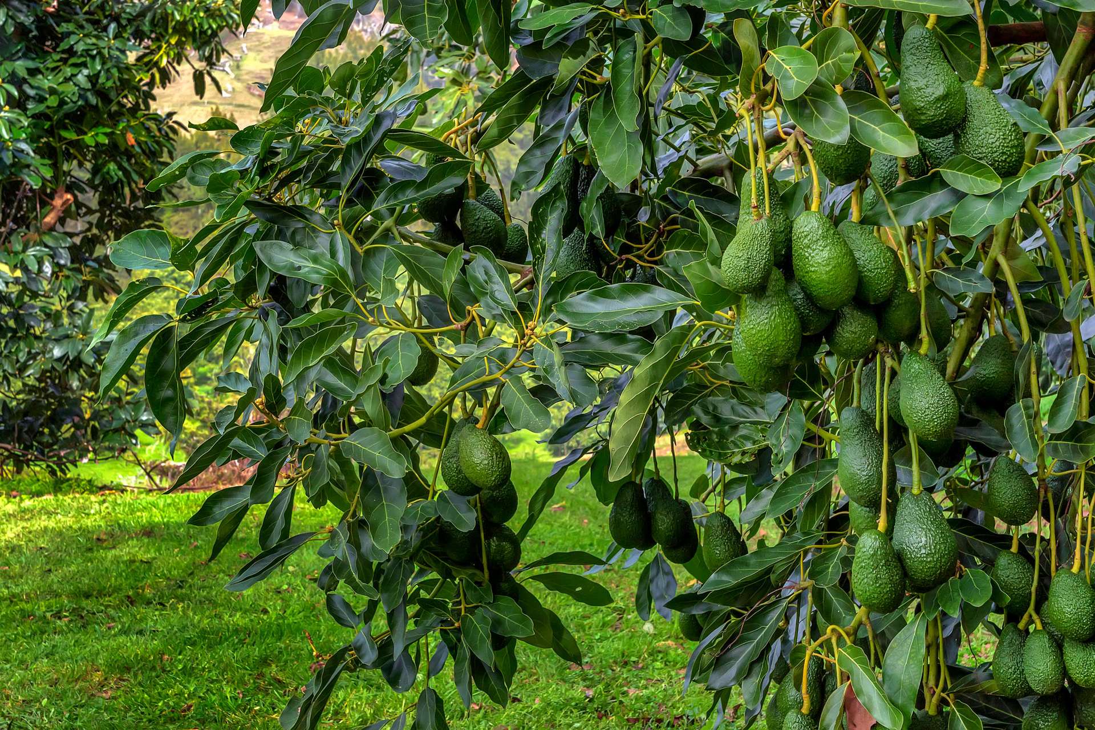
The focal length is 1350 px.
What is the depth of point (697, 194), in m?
1.541
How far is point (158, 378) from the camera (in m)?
1.434
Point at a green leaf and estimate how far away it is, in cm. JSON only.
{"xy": [641, 401], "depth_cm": 125.3}
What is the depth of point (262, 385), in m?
1.503
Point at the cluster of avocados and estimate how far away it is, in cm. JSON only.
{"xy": [494, 498], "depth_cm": 163.1}
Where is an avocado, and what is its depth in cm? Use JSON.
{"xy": [929, 85], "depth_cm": 114.1}
